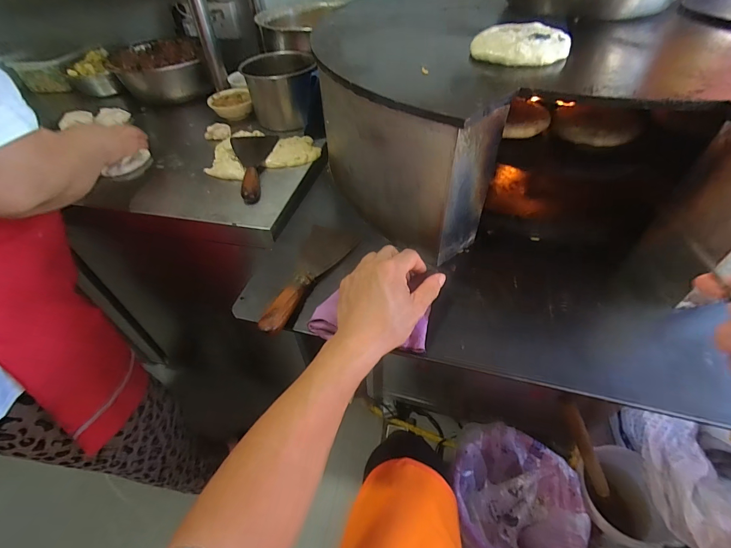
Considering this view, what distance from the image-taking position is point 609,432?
998 millimetres

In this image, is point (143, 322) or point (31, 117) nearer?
point (31, 117)

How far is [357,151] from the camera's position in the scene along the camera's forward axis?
0.463 meters

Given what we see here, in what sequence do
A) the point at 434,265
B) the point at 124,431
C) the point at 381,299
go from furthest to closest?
the point at 124,431 > the point at 434,265 > the point at 381,299

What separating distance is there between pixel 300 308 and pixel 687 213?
428 millimetres

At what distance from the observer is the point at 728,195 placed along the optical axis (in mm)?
333

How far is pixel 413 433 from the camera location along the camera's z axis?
99.5 centimetres

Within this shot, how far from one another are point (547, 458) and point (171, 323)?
98.0cm

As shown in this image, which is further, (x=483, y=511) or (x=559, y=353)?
(x=483, y=511)

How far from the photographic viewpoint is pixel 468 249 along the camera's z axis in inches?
19.25

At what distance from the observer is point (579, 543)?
67.0 cm

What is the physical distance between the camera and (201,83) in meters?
0.788

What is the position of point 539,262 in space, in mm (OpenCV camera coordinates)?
(224, -15, 459)

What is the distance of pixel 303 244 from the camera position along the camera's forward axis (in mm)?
517

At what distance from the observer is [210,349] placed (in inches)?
44.75

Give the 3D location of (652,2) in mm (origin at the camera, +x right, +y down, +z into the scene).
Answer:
(361, -341, 448)

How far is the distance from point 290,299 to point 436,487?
34.2 cm

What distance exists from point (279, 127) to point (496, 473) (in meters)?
0.916

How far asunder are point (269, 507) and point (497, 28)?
528 millimetres

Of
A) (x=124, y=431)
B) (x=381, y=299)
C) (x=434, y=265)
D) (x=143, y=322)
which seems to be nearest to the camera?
(x=381, y=299)

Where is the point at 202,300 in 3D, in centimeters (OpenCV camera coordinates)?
(-47.7, 7.9, 104.7)

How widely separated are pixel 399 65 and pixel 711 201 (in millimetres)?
349

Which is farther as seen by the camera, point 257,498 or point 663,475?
point 663,475
